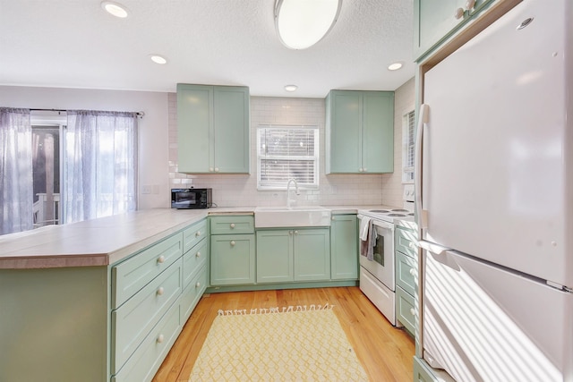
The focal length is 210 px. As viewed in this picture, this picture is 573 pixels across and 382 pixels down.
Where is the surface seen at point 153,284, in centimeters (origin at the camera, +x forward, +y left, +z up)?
(128, 79, -56)

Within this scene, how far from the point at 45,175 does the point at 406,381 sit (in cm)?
425

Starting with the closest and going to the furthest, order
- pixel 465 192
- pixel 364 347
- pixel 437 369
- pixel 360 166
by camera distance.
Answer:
1. pixel 465 192
2. pixel 437 369
3. pixel 364 347
4. pixel 360 166

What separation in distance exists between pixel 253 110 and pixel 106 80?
1744 mm

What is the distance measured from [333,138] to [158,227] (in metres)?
2.23

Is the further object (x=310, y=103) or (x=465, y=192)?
(x=310, y=103)

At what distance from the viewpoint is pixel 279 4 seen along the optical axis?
4.20 feet

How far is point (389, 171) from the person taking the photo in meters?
2.87

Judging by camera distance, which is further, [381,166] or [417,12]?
[381,166]

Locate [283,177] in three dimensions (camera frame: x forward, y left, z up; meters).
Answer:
(3.10, 0.05, 0.19)

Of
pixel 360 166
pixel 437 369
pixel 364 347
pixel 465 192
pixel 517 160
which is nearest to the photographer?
pixel 517 160

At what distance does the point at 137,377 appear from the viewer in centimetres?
114

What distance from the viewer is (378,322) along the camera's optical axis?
1.91m

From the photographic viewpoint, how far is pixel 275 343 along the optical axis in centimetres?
166

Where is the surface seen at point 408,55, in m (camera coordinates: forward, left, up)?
(2.04, -1.16, 1.29)

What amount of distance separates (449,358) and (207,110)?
115 inches

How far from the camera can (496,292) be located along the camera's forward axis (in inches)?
26.9

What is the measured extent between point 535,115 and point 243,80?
2.52m

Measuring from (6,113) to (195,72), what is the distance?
94.9 inches

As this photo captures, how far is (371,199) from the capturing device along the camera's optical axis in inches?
123

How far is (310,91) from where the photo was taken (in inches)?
111

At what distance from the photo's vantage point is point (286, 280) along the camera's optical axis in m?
2.48

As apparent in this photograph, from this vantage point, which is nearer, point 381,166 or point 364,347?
point 364,347
